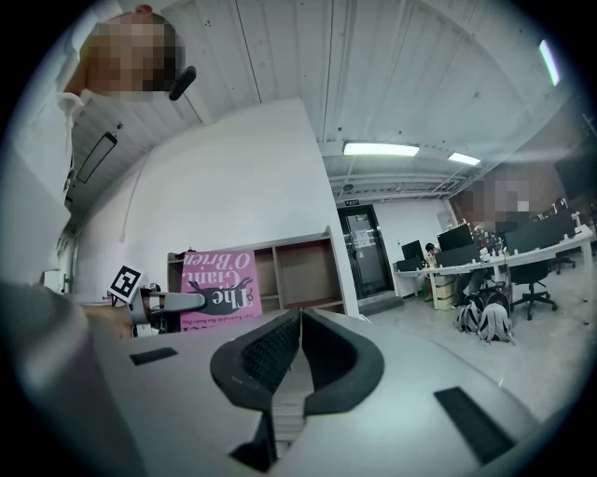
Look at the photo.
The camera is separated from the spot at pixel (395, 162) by 88 inches.
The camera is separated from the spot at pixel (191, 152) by 38 inches.
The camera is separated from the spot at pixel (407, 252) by 103 inches.
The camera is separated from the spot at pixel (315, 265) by 27 inches.
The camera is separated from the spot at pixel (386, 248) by 126 inches.
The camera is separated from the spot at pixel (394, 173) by 95 inches.
